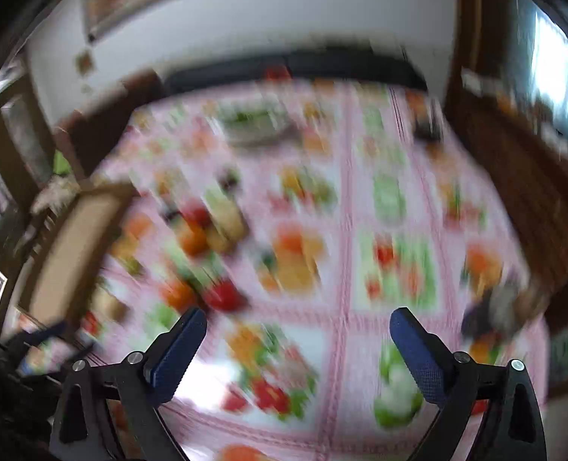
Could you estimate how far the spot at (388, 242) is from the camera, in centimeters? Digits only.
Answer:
25.6
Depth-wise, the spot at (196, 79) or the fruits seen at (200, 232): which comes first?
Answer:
fruits seen at (200, 232)
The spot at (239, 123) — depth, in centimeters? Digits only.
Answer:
39.1
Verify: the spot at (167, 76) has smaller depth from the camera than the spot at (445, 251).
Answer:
No.
